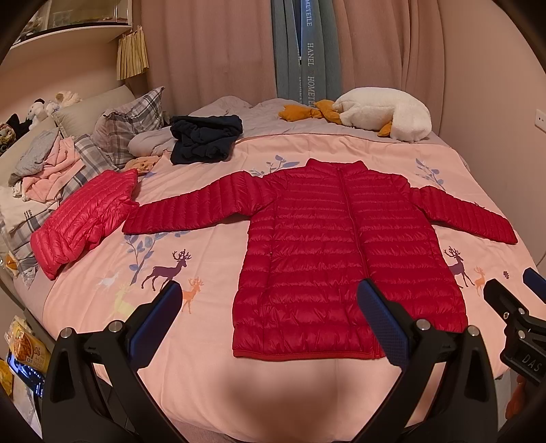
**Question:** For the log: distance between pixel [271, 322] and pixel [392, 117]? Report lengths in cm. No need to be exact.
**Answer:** I get 90 cm.

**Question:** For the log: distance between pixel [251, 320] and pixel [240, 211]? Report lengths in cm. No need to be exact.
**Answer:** I get 26 cm.

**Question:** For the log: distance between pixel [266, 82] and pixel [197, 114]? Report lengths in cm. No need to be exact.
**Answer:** I get 52 cm.

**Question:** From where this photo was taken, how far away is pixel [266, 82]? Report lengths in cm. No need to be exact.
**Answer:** It's about 122 cm away.

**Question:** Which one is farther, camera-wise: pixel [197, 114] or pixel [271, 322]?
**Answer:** It would be pixel [197, 114].

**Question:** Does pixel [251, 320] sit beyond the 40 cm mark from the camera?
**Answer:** Nope

